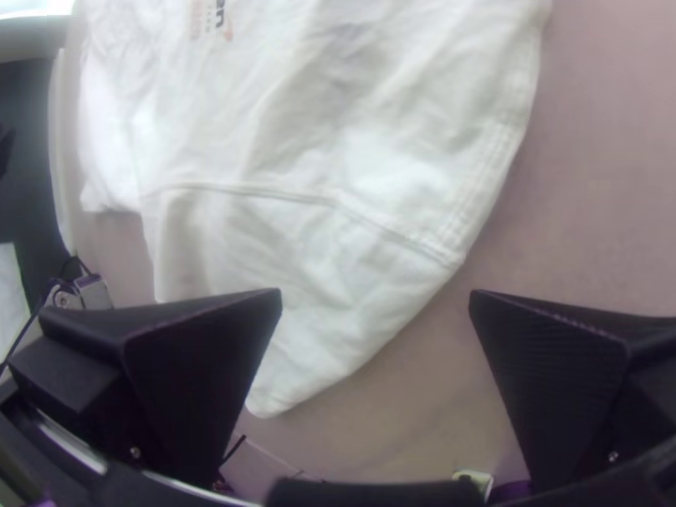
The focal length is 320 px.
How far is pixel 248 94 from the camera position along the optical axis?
0.143 m

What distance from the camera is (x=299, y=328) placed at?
18.2cm

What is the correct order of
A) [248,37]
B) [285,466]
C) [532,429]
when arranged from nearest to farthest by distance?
1. [532,429]
2. [248,37]
3. [285,466]

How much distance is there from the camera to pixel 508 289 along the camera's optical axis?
116 millimetres

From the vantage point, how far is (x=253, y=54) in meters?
0.137

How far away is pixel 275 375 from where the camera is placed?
0.208 metres

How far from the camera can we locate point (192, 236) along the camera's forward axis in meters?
0.183

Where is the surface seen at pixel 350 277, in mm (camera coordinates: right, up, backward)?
(6, -11, -150)

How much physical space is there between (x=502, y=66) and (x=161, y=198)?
189 millimetres

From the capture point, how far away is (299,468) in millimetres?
286

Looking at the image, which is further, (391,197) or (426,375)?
(426,375)

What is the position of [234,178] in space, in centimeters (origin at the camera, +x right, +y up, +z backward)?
(-5.4, 3.7, -15.7)

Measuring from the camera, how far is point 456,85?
0.328ft

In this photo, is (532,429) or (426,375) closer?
(532,429)

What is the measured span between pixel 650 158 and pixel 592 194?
28 millimetres

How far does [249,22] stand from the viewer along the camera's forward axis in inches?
5.18

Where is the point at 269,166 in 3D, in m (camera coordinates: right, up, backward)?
(-0.034, 0.041, -0.150)

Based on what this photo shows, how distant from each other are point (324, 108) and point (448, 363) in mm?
132

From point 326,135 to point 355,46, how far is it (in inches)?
1.65

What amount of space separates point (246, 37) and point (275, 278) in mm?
132

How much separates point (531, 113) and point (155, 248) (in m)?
0.207

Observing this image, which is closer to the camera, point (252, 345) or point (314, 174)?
point (252, 345)

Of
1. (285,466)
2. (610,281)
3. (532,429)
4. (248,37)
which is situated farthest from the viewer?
(285,466)
